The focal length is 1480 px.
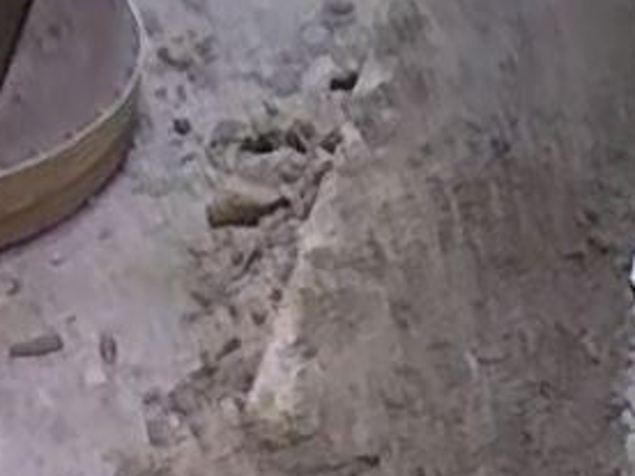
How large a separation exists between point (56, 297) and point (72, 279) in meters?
0.017

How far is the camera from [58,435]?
2.316 ft

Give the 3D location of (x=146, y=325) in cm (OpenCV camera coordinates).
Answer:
(-8.9, 4.5, 76.8)

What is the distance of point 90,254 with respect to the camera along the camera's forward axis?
0.817 metres

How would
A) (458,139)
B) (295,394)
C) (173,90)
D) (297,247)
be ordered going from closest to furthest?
(295,394), (297,247), (458,139), (173,90)

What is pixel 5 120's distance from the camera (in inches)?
29.60

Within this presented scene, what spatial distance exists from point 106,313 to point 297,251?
0.107 m

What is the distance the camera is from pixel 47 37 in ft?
2.459

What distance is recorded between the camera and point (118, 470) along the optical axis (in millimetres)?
686

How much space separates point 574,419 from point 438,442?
0.066 metres

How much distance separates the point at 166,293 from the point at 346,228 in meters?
0.102

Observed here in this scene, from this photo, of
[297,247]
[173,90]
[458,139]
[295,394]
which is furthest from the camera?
[173,90]

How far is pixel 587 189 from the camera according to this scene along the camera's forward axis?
2.759 feet

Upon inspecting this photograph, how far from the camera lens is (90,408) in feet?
2.370

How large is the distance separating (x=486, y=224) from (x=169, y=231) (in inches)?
6.98

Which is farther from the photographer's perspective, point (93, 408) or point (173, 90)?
point (173, 90)

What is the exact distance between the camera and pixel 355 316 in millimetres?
742

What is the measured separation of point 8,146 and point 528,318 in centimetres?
28.1

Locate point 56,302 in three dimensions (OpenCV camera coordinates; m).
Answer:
(-0.139, 0.034, 0.787)

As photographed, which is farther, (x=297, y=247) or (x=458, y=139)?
(x=458, y=139)

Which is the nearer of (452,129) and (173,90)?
(452,129)

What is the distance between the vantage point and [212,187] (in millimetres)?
851

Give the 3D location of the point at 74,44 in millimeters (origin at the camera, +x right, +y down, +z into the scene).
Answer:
(-125, -99, 772)
